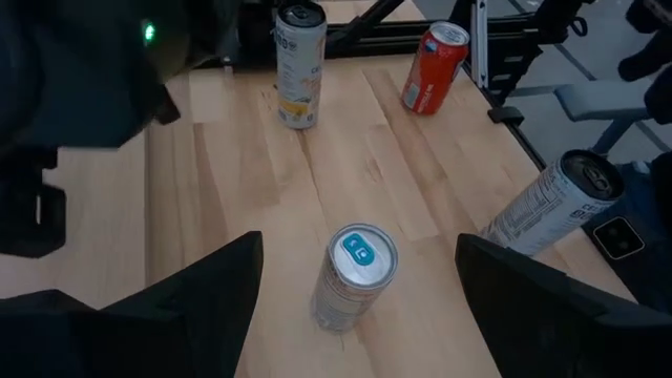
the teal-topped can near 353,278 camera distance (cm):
23
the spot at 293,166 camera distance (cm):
45
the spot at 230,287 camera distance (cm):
8
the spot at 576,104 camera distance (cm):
62
